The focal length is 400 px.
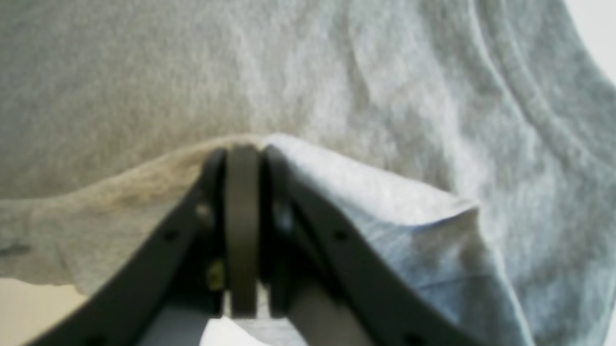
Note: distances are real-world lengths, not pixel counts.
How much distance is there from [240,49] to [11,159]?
0.742 ft

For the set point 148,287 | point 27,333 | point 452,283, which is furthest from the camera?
point 27,333

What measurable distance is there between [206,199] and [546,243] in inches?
5.66

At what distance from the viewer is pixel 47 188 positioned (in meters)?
0.29

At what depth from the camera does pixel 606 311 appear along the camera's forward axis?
160 mm

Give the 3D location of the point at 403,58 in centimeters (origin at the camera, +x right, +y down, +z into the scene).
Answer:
(4.6, -5.6, 21.0)

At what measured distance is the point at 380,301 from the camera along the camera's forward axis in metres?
0.07

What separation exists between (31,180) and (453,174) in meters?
0.30

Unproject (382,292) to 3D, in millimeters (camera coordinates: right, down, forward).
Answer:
(13, 21, 70)

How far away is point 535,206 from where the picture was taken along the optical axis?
6.88 inches

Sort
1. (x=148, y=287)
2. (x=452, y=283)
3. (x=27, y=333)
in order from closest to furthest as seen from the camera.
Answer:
1. (x=148, y=287)
2. (x=452, y=283)
3. (x=27, y=333)

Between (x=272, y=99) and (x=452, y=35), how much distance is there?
0.310 feet

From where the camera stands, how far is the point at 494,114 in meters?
0.19

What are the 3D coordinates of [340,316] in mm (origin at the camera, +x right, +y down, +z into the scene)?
(6, 26, 71)

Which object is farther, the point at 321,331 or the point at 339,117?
the point at 339,117

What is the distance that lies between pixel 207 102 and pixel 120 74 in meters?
0.09

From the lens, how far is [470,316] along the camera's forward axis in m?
0.16

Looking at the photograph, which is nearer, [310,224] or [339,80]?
[310,224]

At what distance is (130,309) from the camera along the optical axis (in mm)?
61

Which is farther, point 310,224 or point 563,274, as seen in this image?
point 563,274

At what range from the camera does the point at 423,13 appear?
212 millimetres

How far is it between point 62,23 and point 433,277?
34.7 cm

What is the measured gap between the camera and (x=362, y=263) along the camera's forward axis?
0.08m
